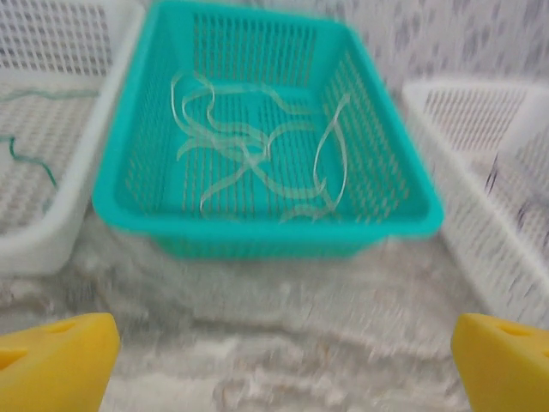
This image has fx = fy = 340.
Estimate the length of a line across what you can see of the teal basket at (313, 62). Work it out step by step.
Actual size ≈ 26.1 cm
Opposite edges: (113, 119), (418, 158)
Size in the image = √((418 - 113)² + (158 - 119)²) = 307 px
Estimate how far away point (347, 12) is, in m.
0.468
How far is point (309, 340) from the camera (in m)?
0.291
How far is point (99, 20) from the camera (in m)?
0.395
